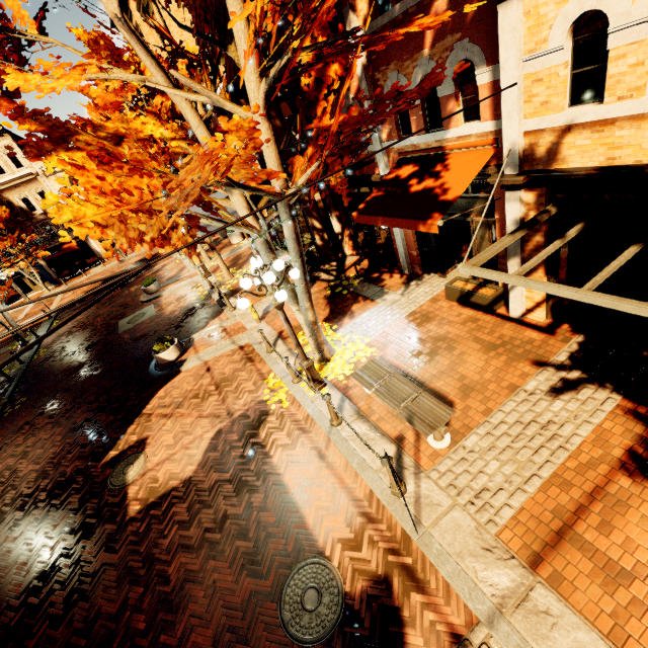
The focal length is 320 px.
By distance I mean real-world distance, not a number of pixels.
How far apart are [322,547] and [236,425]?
389 cm

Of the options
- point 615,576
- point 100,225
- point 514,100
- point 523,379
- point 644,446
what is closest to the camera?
point 615,576

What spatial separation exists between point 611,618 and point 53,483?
11995 mm

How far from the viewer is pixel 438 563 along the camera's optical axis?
4516 millimetres

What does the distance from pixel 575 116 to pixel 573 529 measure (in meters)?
5.97

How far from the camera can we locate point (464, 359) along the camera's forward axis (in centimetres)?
738

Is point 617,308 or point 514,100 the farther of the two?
point 514,100

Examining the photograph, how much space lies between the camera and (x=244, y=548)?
575 centimetres

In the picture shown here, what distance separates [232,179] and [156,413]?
314 inches

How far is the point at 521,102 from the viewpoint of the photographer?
215 inches

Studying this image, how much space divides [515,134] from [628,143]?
5.29 ft

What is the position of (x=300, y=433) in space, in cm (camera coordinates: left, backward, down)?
(54, -741, 251)

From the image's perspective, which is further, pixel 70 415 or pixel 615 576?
pixel 70 415

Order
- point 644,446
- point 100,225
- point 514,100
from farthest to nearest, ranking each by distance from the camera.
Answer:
point 100,225 > point 514,100 > point 644,446

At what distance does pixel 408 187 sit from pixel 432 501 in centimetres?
678

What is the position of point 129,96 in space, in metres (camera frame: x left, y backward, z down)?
(7.64, -12.70, -8.91)

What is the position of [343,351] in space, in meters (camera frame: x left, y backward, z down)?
(-0.55, -9.04, 0.78)

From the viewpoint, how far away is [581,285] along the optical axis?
6.48 metres

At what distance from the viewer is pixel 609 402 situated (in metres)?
5.51

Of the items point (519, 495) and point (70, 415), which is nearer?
point (519, 495)

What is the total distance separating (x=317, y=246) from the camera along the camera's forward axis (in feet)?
47.1

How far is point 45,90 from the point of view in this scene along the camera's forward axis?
15.3 ft

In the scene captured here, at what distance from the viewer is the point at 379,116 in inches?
156
